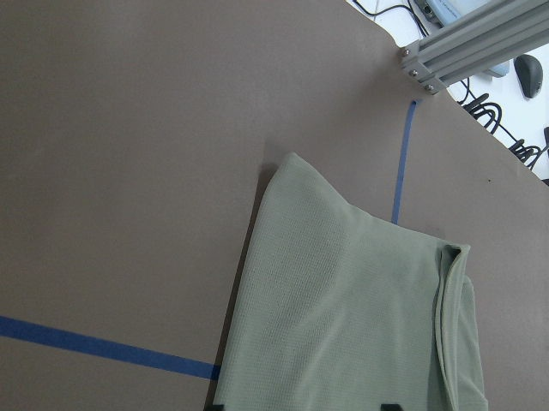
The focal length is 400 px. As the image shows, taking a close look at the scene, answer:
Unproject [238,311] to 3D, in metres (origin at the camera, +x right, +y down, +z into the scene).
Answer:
(-0.028, 0.078, 0.302)

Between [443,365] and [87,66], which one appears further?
[443,365]

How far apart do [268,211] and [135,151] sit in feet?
0.376

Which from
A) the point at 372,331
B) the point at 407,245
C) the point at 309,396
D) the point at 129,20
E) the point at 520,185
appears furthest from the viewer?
the point at 520,185

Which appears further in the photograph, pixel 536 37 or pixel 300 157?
pixel 536 37

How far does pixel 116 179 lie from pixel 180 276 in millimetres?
80

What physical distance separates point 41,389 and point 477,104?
0.689 metres

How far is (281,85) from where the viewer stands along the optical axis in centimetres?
36.9

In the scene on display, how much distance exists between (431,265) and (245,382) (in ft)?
0.860

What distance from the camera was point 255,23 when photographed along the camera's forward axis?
0.362 metres

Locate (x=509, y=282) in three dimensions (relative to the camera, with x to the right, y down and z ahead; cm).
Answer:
(33.0, 10.4, 55.9)

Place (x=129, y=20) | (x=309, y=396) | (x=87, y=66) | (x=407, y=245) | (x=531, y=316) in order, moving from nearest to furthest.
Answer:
(x=87, y=66)
(x=129, y=20)
(x=309, y=396)
(x=407, y=245)
(x=531, y=316)

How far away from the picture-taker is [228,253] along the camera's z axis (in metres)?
0.309

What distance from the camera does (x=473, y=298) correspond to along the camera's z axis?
492 mm

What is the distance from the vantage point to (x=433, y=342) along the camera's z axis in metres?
0.436

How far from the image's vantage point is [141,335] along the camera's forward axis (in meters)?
0.262

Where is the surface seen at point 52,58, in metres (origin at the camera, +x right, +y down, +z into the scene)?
(-0.144, -0.097, 0.258)

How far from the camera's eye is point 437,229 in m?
0.476

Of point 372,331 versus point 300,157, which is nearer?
point 300,157

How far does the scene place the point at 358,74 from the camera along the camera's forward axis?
1.430 ft

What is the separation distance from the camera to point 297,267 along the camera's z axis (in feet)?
1.127

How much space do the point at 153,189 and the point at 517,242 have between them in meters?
0.547

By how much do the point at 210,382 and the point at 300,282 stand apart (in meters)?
0.108
